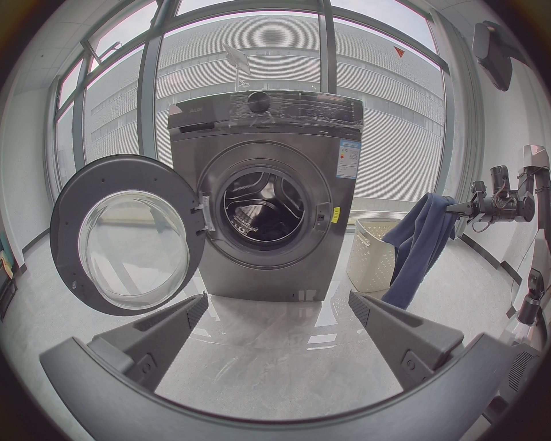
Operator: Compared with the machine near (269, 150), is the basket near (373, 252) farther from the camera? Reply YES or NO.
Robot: YES
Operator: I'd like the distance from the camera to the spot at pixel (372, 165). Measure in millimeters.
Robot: 1117
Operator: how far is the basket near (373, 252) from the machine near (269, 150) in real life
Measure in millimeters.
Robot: 605
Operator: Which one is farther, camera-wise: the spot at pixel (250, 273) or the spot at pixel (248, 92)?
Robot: spot at pixel (250, 273)
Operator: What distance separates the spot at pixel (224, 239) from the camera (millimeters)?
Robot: 532
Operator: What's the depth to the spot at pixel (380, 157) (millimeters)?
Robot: 1081
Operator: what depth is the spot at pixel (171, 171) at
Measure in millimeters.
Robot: 335
